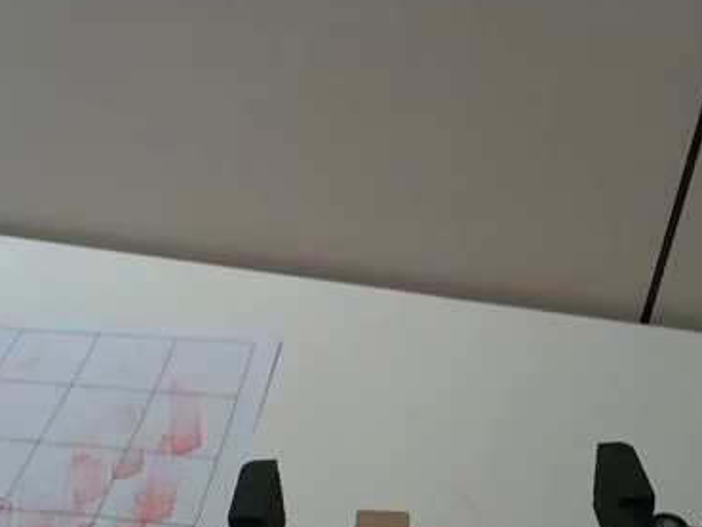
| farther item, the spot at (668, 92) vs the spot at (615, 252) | spot at (615, 252) |
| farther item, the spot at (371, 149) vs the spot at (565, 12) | spot at (371, 149) |
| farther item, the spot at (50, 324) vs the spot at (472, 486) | spot at (50, 324) |
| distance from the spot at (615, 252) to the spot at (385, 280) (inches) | 4.7 |
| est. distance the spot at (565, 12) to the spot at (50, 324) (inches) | 11.1 |
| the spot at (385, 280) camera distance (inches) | 15.6 |
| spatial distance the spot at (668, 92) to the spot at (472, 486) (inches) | 7.1 |
